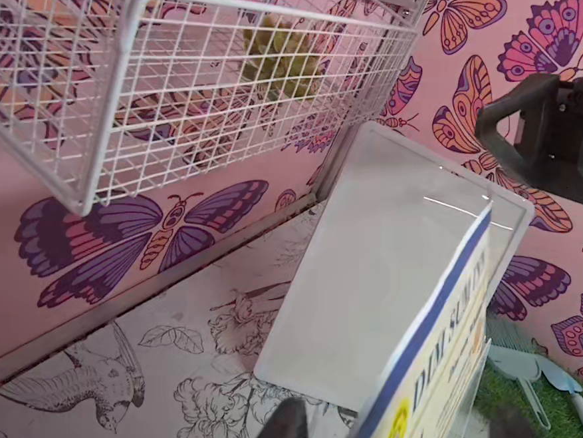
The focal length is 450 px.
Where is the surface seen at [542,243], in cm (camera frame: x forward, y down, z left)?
(72.3, 4.5, -44.1)

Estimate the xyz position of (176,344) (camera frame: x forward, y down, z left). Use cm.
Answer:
(56.5, 12.8, 11.9)

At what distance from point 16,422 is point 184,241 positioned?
9.97 inches

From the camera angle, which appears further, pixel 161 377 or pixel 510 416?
pixel 161 377

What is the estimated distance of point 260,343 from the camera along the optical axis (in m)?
0.605

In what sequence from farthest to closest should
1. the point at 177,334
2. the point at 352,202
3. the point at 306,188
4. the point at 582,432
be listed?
the point at 306,188 > the point at 582,432 > the point at 177,334 > the point at 352,202

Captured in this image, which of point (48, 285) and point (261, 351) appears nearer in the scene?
point (48, 285)

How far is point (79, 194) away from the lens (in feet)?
0.604

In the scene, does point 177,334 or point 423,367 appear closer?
point 423,367

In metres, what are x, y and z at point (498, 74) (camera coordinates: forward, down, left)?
(0.691, -0.231, -0.350)

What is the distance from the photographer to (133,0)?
5.67 inches

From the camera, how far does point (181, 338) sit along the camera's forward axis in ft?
1.879

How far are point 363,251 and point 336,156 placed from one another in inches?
16.26

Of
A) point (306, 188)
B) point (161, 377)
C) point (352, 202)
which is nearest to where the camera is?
point (352, 202)

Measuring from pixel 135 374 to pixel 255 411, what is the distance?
0.417 ft

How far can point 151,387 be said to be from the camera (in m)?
0.521

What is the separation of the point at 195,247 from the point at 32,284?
0.231 m

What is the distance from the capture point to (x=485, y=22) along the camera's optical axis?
68.0 centimetres

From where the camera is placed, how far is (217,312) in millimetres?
617

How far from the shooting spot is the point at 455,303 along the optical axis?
139mm

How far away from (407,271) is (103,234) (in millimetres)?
322

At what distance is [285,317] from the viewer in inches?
21.14

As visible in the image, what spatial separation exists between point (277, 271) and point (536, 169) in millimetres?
500
